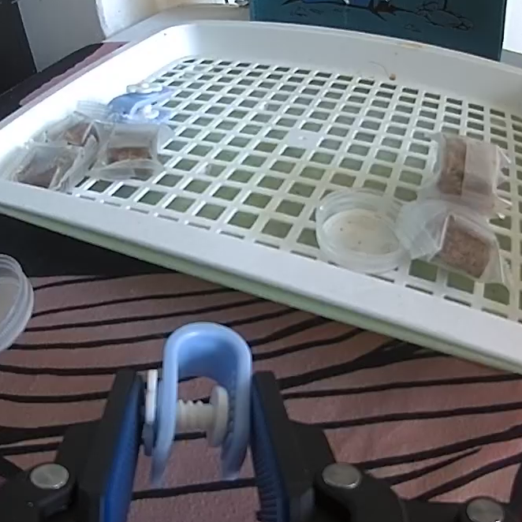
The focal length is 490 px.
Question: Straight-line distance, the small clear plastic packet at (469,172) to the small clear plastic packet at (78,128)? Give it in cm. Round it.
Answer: 19 cm

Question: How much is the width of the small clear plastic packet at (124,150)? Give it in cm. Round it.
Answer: 3 cm

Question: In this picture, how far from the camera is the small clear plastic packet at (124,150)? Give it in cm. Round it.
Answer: 23 cm

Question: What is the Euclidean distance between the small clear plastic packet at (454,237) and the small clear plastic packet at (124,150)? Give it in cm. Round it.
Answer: 15 cm

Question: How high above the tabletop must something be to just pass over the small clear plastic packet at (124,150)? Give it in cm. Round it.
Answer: 3 cm

